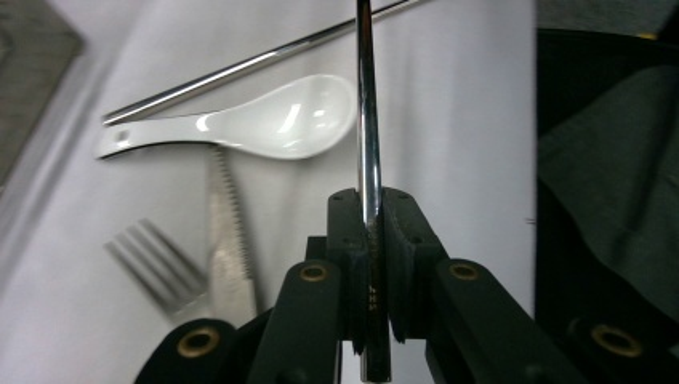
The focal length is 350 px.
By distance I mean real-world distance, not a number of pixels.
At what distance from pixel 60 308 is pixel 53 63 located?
0.422 feet

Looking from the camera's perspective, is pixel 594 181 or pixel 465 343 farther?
pixel 594 181

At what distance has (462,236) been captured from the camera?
15.4 centimetres

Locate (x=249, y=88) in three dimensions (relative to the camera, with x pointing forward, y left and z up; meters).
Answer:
(0.187, 0.049, 0.056)

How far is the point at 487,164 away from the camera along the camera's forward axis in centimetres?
16.5

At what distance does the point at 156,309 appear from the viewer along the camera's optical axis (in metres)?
0.15

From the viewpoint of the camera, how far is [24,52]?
17.0cm

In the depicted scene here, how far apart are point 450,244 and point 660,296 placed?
13.4 cm

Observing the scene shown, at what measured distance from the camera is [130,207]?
168mm

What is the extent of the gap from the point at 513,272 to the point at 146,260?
0.16 m

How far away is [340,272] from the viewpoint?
72 mm

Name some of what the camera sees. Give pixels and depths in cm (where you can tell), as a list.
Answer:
- thin metal chopstick (365, 120)
- white ceramic spoon (265, 122): 17.0 cm
- fork (154, 264): 15.8 cm
- serrated knife (228, 224): 15.5 cm

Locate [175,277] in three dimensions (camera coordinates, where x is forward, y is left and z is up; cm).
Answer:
(15.5, 7.4, -3.8)

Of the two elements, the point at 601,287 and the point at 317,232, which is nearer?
the point at 317,232

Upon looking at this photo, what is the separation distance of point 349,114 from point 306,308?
4.95 inches

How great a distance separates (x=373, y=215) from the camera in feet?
0.34

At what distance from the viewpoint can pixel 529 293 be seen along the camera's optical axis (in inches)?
5.70
